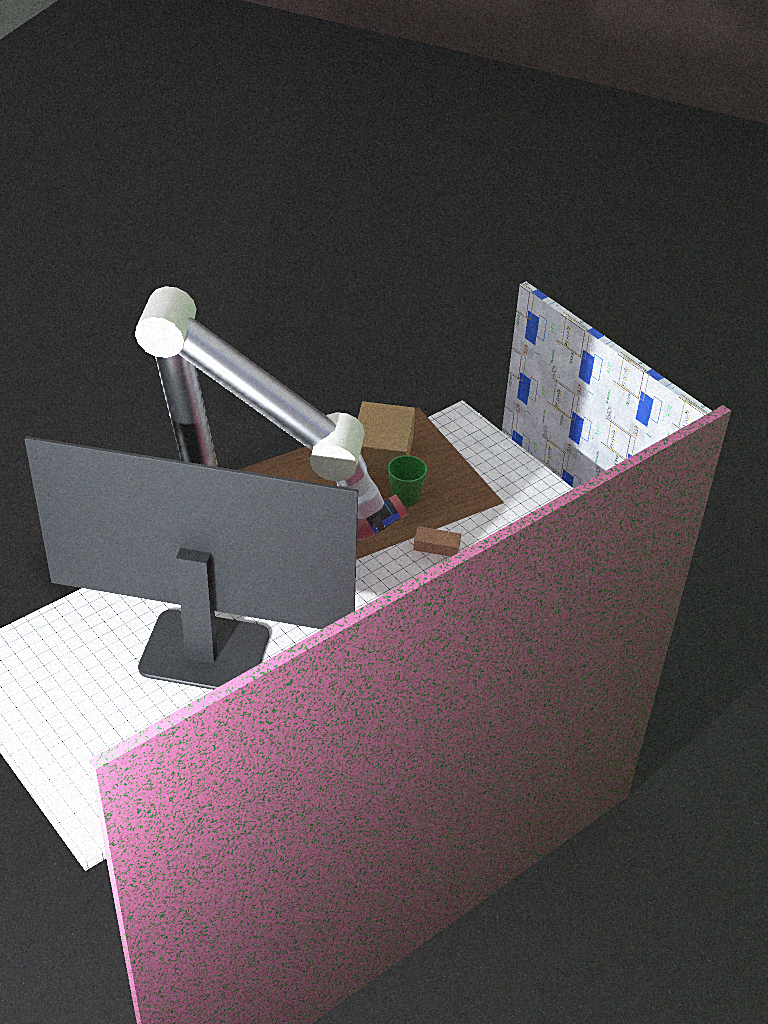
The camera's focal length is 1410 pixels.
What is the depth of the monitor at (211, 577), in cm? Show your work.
Actual span: about 56.9 cm
Edge pixels: (46, 551), (354, 600)
Span in pixels = sqrt((354 - 46)^2 + (600 - 551)^2) = 312 px
Depth = focal length * actual span / span in pixels = 1410 * 56.9 / 312 = 257.1 cm
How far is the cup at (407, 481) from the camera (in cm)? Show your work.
Actual span: about 6.8 cm
Edge pixels: (390, 481), (423, 481)
Span in pixels = 423 - 390 = 33 px
Depth = focal length * actual span / span in pixels = 1410 * 6.8 / 33 = 290.5 cm
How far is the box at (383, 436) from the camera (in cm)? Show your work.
Actual span: about 16.6 cm
Edge pixels: (379, 477), (388, 404)
Span in pixels = sqrt((388 - 379)^2 + (477 - 404)^2) = 74 px
Depth = focal length * actual span / span in pixels = 1410 * 16.6 / 74 = 316.3 cm
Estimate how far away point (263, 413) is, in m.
2.394
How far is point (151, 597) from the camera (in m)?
2.588
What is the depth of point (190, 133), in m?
5.604
